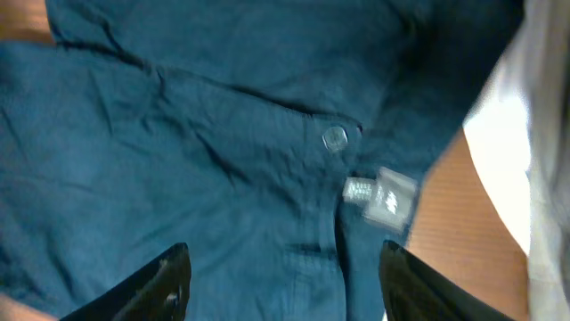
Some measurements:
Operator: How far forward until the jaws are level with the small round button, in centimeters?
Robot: 14.5 centimeters
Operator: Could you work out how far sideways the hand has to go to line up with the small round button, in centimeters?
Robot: 4.0 centimeters right
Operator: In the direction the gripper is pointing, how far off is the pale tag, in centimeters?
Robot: 11.5 centimeters
